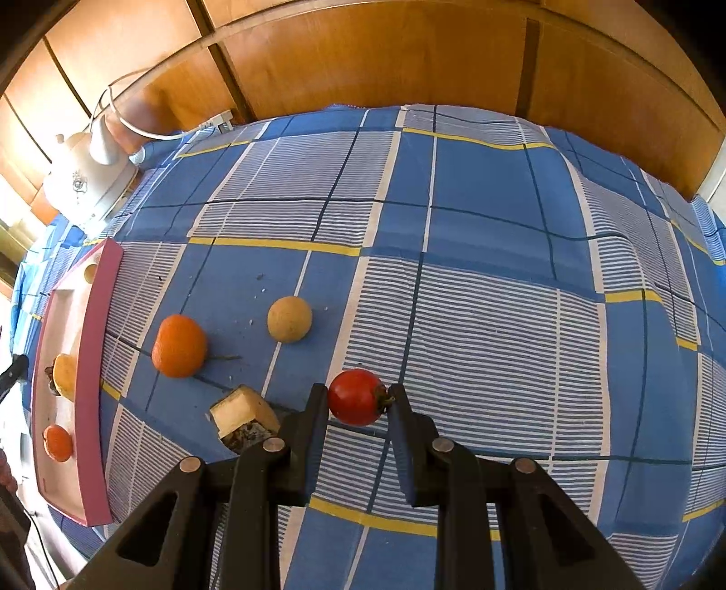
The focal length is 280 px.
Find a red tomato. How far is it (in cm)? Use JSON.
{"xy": [356, 394], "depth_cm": 10.5}
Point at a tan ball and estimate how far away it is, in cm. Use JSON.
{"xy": [291, 314], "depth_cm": 15.1}
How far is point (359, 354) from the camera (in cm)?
15.4
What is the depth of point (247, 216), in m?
0.21
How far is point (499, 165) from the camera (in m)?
0.20
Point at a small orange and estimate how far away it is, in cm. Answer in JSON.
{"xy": [180, 347], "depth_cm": 14.3}
